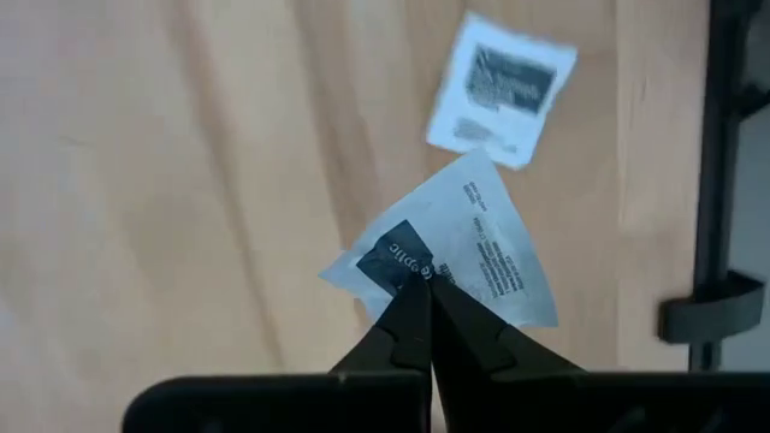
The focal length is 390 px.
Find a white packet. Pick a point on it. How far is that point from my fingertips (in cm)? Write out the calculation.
Where the fingertips would meet: pixel (424, 288), depth ≈ 11.0 cm
White packet: pixel (509, 70), depth ≈ 16.4 cm
Forward = object depth − fingertip depth = 16.4 − 11.0 = 5.4 cm
Right of the fingertips ≈ 4.1 cm
Down from the fingertips ≈ -8.2 cm
Straight-line distance = √(forward² + right² + down²) = √(5.4² + 4.1² + (-8.2)²) = 10.6 cm
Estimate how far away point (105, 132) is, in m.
0.157
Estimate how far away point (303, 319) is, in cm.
18.8
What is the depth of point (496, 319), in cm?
7.7
